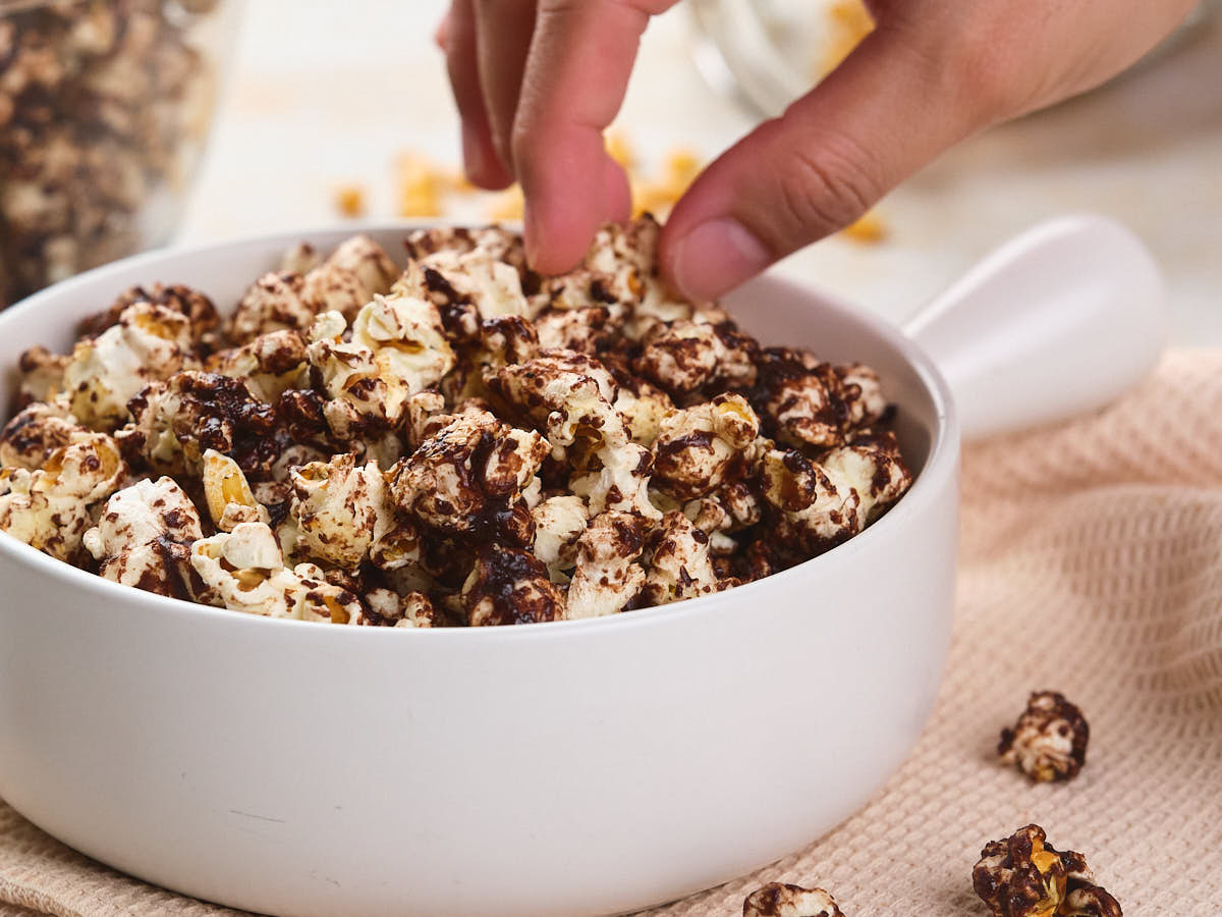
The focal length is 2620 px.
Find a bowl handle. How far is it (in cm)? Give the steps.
Pixel: (1048, 327)
Edges: (947, 379), (1156, 265)
Span in pixels = √((1156 - 947)² + (379 - 265)²) = 238 px
Physical span ≈ 4.4 cm
Depth = focal length × physical span / span in pixels = 2620 × 4.4 / 238 = 48.4 cm
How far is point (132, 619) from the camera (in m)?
0.37
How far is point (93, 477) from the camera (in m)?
0.40
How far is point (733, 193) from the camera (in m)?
0.45
